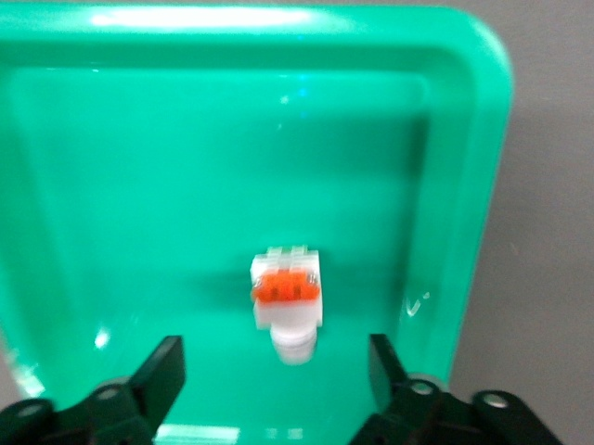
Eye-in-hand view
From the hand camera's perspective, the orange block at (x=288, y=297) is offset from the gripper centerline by 0.02 m up.
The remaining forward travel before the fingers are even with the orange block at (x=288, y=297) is 0.03 m.
